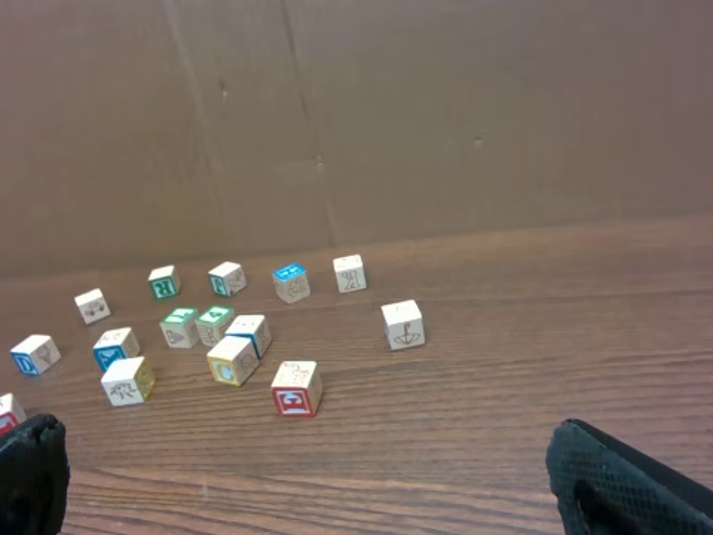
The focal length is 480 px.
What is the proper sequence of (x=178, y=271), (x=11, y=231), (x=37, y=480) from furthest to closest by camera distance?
(x=11, y=231), (x=178, y=271), (x=37, y=480)

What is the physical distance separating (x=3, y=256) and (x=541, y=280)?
87.2 centimetres

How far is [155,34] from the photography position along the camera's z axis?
57.0 cm

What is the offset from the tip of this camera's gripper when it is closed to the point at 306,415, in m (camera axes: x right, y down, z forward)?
(-0.031, 0.078, 0.271)

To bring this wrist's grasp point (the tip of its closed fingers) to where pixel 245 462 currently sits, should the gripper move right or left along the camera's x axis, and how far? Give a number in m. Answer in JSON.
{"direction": "left", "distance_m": 0.071}

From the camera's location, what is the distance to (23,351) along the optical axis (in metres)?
0.473

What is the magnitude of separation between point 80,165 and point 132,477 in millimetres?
519

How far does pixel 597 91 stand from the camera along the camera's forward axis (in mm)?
532

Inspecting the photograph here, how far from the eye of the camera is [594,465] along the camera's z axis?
0.273ft

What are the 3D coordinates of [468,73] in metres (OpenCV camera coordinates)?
(0.123, -0.214, 0.541)

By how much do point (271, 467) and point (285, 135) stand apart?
1.343ft

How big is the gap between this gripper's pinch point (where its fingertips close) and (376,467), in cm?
24.2

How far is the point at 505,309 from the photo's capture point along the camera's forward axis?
0.455m

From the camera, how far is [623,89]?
528mm

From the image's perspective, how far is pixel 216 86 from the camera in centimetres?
58.8

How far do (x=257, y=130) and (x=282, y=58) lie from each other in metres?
0.092

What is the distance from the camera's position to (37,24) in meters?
0.593

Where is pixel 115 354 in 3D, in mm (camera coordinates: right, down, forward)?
(-238, 86, 458)

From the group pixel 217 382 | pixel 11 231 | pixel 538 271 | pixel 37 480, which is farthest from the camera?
pixel 11 231

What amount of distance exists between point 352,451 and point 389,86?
0.406 meters

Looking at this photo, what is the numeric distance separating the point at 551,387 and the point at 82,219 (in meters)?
0.699

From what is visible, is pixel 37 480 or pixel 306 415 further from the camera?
pixel 306 415

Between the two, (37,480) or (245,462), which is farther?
(245,462)

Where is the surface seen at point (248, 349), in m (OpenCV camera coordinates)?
(-0.096, 0.073, 0.424)

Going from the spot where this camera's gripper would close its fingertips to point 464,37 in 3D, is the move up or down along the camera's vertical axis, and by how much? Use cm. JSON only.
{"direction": "up", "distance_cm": 28.1}

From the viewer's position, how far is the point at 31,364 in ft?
1.564
